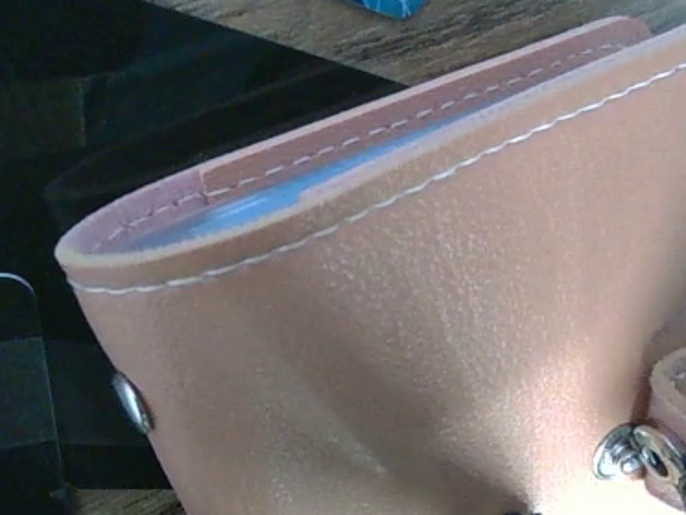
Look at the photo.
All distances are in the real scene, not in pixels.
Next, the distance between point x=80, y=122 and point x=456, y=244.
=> 38mm
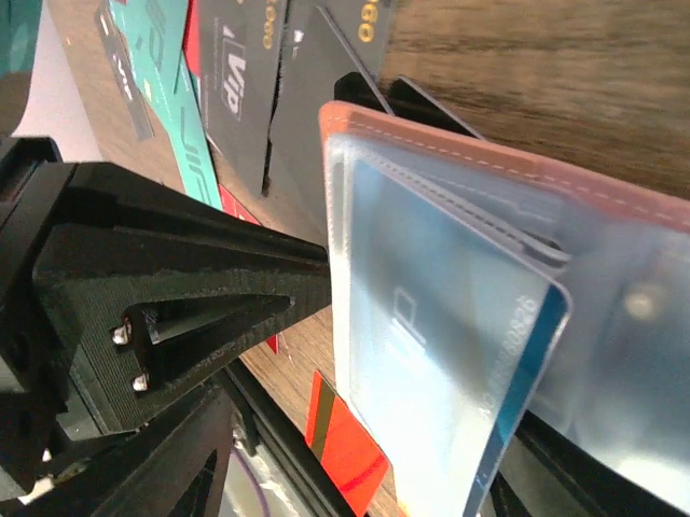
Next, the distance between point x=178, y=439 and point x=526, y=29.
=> 91mm
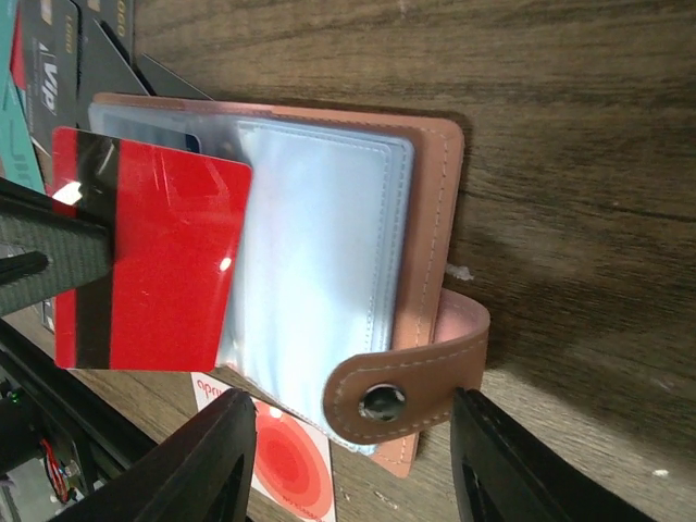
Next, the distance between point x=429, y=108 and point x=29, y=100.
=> 237mm
